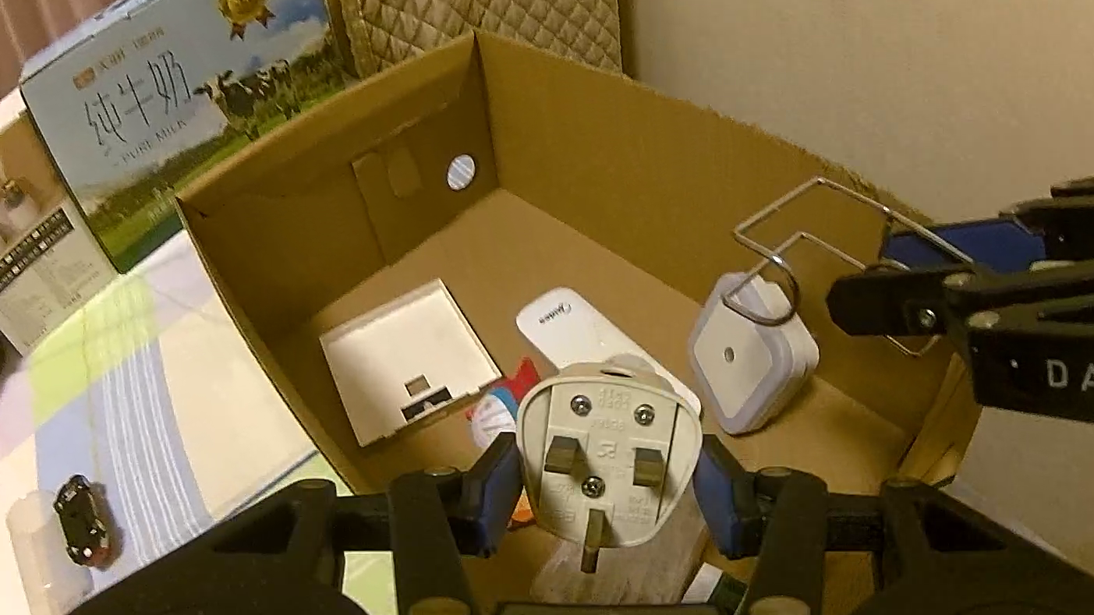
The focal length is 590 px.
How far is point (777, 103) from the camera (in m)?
0.77
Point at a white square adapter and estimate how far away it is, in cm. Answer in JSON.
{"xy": [748, 356], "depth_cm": 27.0}
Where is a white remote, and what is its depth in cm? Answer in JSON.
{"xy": [577, 322], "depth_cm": 32.4}
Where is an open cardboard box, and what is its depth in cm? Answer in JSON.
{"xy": [327, 153], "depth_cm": 29.5}
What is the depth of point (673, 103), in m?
0.27
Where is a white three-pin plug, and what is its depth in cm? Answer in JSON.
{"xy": [604, 443], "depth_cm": 14.4}
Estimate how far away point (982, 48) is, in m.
0.52
